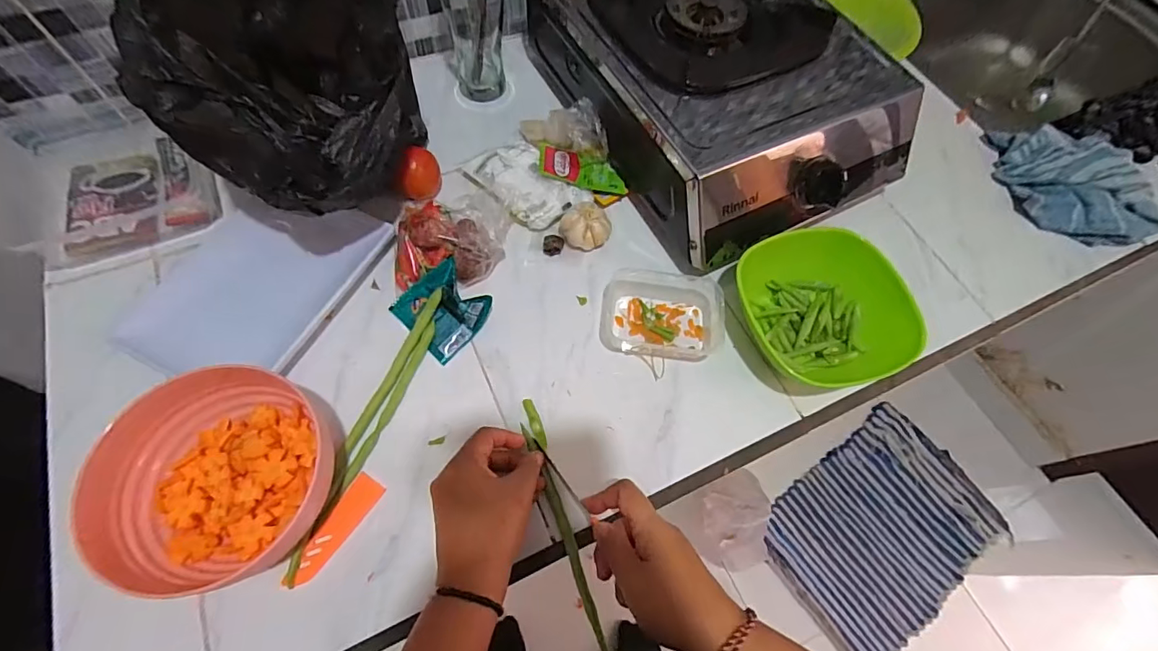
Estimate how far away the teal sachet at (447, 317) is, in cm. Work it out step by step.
Endpoints: (429, 353), (490, 295)
Physical size ~ 7.8 cm
Size in the image = sqrt((490 - 429)**2 + (353 - 295)**2) = 84 px
Focal length ~ 490 px
Distance = focal length * physical size / size in the image = 490 * 7.8 / 84 = 45.5 cm
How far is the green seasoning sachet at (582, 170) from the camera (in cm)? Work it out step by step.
Endpoints: (537, 163), (625, 186)
Physical size ~ 9.9 cm
Size in the image = sqrt((625 - 537)**2 + (186 - 163)**2) = 91 px
Distance = focal length * physical size / size in the image = 490 * 9.9 / 91 = 53.3 cm
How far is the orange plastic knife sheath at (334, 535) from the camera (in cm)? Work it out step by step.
Endpoints: (374, 480), (294, 584)
Physical size ~ 10.2 cm
Size in the image = sqrt((374 - 294)**2 + (584 - 480)**2) = 131 px
Distance = focal length * physical size / size in the image = 490 * 10.2 / 131 = 38.2 cm
